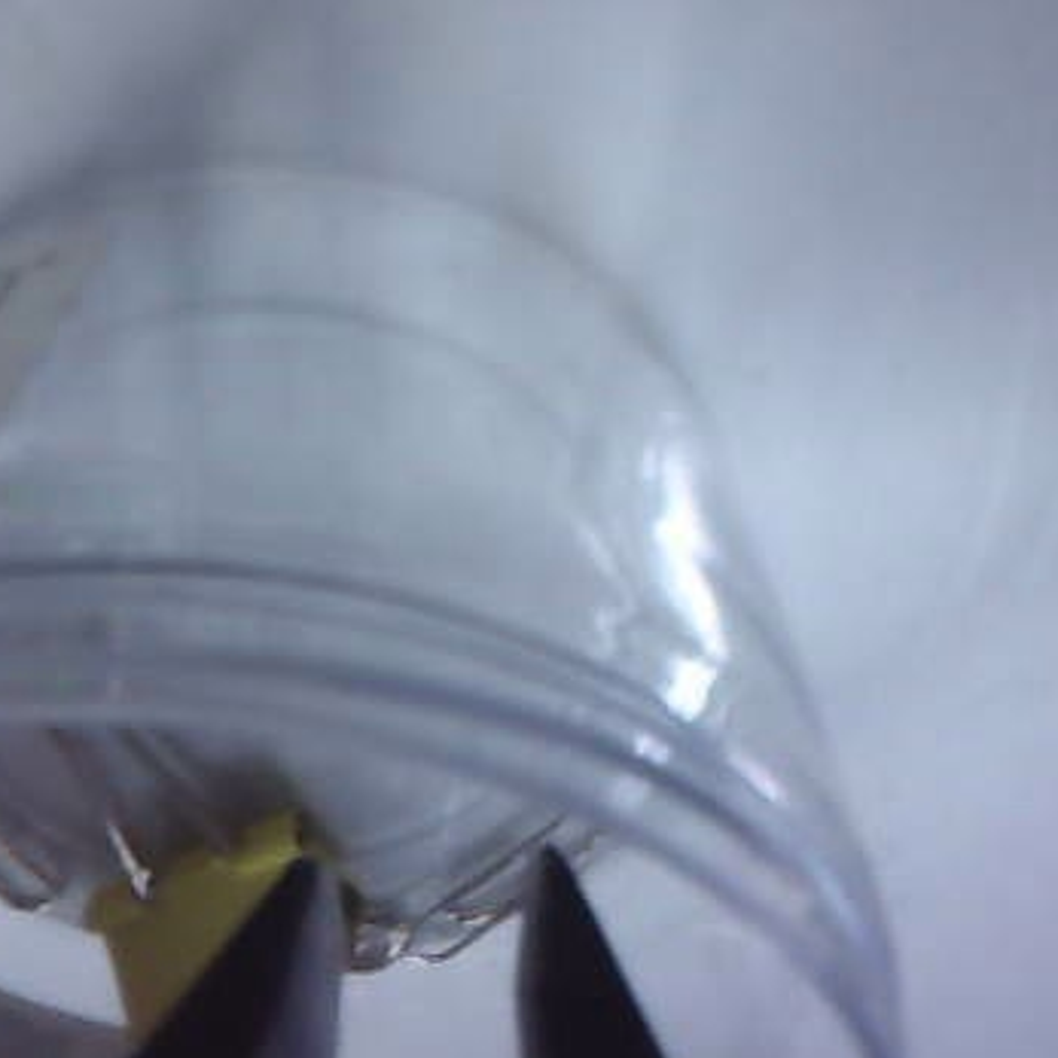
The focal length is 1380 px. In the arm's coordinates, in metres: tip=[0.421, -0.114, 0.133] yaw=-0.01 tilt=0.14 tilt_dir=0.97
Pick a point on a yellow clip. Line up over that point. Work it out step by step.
Yellow clip: at (196, 904)
Where the gripper would land: (444, 536)
Error right in the picture ≈ -0.028 m
Error up in the picture ≈ -0.042 m
Picture right, in the arm's axes = (cos(yaw), sin(yaw)) = (cos(-0.01), sin(-0.01)) = (1.000, -0.010)
Picture up, in the arm's axes = (-sin(yaw), cos(yaw)) = (0.010, 1.000)
Move = error right × picture right + error up × picture up = -0.028 × (1.000, -0.010) + (-0.042) × (0.010, 1.000) = (-0.028, -0.042) m
Target = tip + move = (0.421, -0.114) + (-0.028, -0.042) = (0.393, -0.156) m
Distance to move = √((-0.028)² + (-0.042)²) = 0.050 m
Lined up to begin with (within 0.02 m)? 0.050 ≥ 0.02, so no
